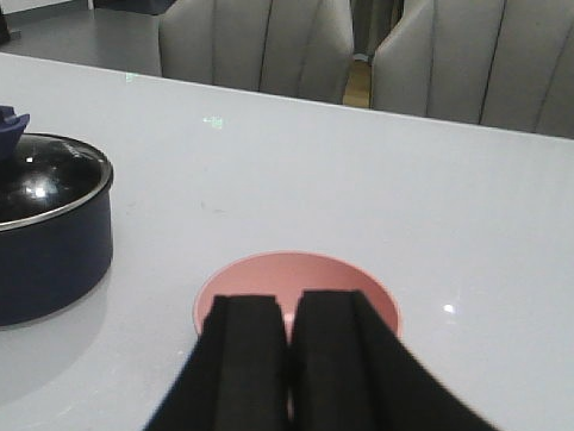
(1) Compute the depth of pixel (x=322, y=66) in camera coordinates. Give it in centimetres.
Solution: 120.9cm.
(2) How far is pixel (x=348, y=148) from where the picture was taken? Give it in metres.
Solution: 0.780m.
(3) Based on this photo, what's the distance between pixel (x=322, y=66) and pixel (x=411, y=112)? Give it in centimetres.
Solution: 21.0cm.
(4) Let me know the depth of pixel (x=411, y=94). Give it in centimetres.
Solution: 116.2cm.
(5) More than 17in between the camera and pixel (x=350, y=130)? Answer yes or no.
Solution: Yes.
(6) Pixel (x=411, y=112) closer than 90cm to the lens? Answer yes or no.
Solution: No.
